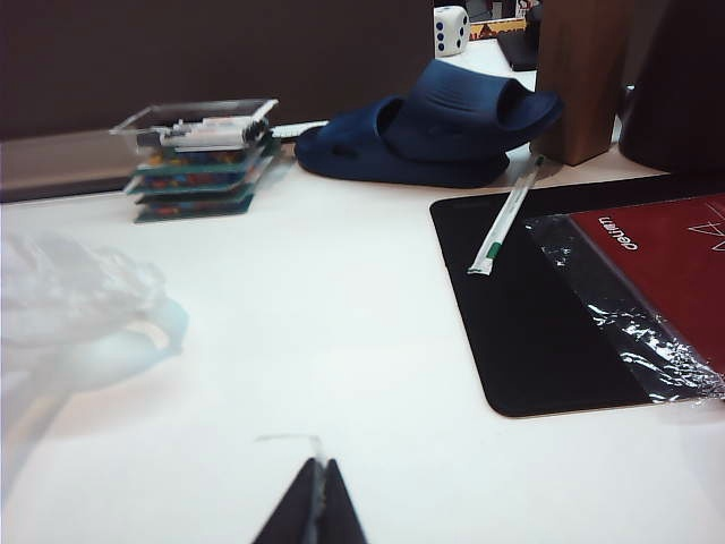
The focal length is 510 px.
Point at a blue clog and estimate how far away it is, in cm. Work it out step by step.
Pixel: (436, 129)
Endpoints: (424, 184), (433, 59)
Span in pixels = √((433 - 424)² + (184 - 59)²) = 125 px
Real span ≈ 13.2 cm
Distance from the camera = focal length · real span / span in pixels = 510 · 13.2 / 125 = 53.9 cm
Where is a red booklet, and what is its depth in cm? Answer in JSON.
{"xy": [668, 255], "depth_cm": 41.2}
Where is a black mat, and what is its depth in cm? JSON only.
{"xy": [532, 329], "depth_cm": 36.4}
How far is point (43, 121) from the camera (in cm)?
73.0
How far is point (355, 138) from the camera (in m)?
0.59
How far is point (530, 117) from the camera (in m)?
0.52
